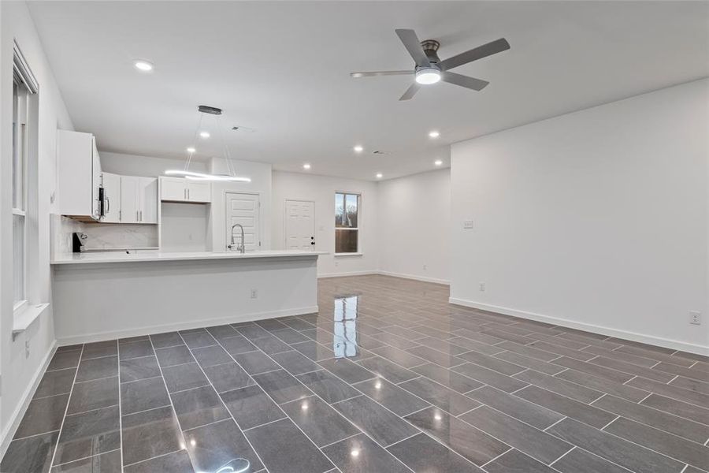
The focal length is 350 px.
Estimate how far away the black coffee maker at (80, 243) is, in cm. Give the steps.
Endpoints: (79, 232), (79, 252)
Actual span ~ 33.2 cm
Apparent span = 252 - 232 = 20 px
Depth = focal length * actual span / apparent span = 350 * 33.2 / 20 = 581.0 cm
